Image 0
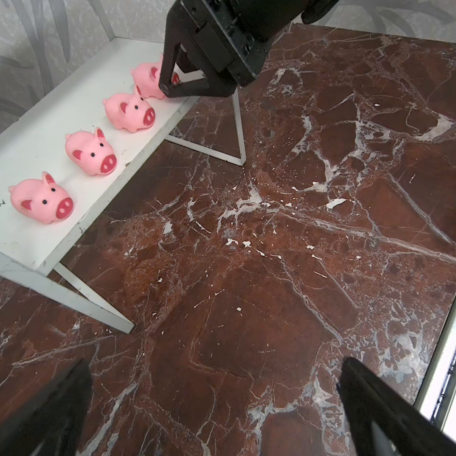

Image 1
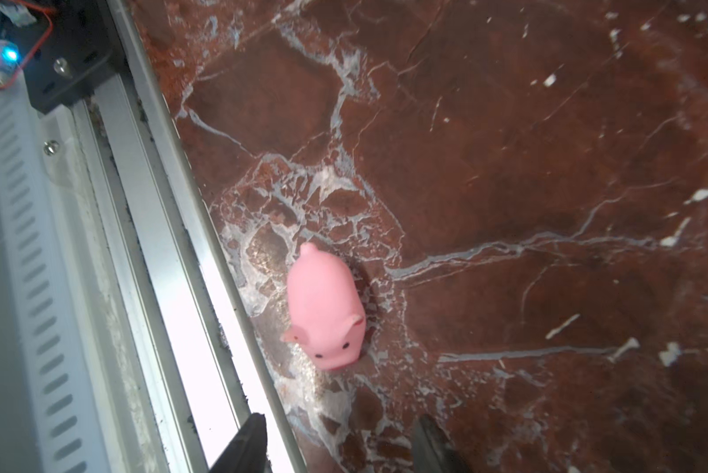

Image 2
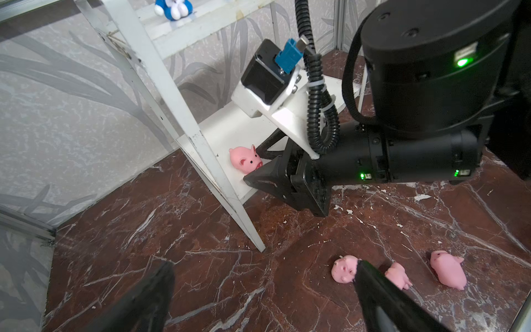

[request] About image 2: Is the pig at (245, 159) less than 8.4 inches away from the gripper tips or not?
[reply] Yes.
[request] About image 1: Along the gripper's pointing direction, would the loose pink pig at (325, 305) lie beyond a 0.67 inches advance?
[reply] Yes.
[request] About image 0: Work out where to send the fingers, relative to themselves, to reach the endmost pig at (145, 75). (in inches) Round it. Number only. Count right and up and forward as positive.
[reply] (-3, +4, +9)
